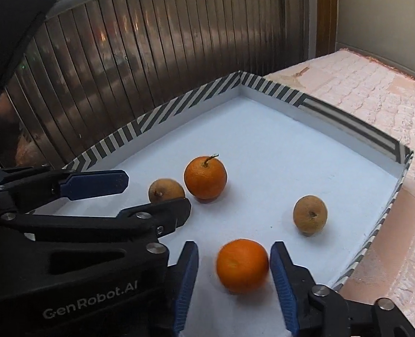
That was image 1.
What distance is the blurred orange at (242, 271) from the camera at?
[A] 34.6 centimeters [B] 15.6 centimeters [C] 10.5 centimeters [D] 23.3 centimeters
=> [C] 10.5 centimeters
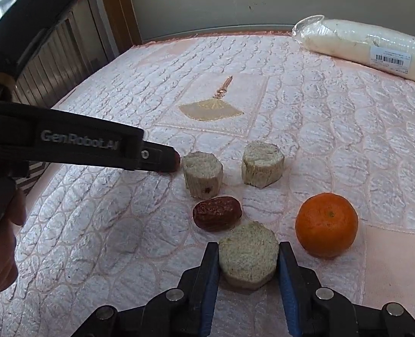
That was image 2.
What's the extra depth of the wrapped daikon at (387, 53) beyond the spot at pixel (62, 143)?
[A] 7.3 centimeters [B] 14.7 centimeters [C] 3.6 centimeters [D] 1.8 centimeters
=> [B] 14.7 centimeters
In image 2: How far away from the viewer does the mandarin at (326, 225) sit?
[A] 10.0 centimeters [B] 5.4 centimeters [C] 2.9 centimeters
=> [A] 10.0 centimeters
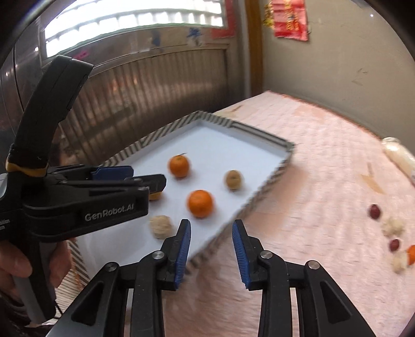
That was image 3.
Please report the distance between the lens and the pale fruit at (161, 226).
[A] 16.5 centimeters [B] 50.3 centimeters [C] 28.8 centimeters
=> [A] 16.5 centimeters
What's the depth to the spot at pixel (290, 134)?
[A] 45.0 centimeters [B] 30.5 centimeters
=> [B] 30.5 centimeters
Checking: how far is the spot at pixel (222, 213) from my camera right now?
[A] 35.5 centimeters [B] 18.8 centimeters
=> [B] 18.8 centimeters
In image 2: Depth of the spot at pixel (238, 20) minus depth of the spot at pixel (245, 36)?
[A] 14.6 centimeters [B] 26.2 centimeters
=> [A] 14.6 centimeters
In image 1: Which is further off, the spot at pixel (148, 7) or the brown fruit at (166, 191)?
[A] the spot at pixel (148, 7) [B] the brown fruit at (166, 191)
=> [A] the spot at pixel (148, 7)
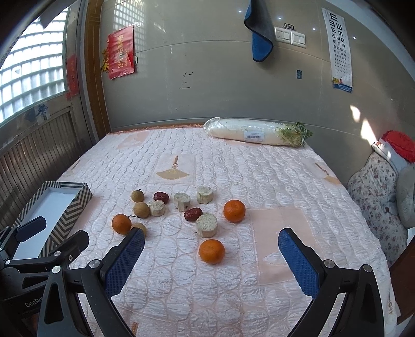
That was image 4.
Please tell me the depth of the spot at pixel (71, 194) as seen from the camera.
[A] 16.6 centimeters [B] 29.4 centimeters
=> [B] 29.4 centimeters
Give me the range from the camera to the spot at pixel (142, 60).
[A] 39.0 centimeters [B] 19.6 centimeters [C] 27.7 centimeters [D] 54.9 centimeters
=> [D] 54.9 centimeters
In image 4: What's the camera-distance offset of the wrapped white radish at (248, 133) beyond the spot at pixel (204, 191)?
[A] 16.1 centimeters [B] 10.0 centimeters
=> [A] 16.1 centimeters
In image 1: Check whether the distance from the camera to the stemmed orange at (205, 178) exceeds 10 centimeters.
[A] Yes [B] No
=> [A] Yes
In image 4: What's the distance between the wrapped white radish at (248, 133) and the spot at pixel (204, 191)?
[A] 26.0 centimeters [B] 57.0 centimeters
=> [A] 26.0 centimeters
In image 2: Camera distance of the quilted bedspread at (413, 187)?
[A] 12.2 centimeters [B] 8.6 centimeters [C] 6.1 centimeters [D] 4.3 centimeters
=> [A] 12.2 centimeters
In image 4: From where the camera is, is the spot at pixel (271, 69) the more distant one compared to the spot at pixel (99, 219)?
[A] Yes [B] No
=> [A] Yes
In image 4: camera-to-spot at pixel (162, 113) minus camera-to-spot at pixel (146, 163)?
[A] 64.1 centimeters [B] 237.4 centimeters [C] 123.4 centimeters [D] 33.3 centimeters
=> [D] 33.3 centimeters
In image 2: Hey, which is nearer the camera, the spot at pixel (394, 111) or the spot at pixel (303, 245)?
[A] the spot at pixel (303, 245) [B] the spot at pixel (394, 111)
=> [A] the spot at pixel (303, 245)
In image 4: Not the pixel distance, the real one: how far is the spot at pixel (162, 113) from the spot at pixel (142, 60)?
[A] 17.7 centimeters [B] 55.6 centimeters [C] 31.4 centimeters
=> [C] 31.4 centimeters
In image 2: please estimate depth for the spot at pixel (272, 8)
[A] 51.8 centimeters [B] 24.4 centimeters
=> [A] 51.8 centimeters
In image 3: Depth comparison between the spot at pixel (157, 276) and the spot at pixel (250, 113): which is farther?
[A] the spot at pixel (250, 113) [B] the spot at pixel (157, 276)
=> [A] the spot at pixel (250, 113)
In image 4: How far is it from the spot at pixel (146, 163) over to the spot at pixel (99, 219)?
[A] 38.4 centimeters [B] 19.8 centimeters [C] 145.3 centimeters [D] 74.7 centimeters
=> [B] 19.8 centimeters
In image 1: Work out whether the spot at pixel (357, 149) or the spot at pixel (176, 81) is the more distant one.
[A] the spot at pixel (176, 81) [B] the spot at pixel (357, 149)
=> [A] the spot at pixel (176, 81)
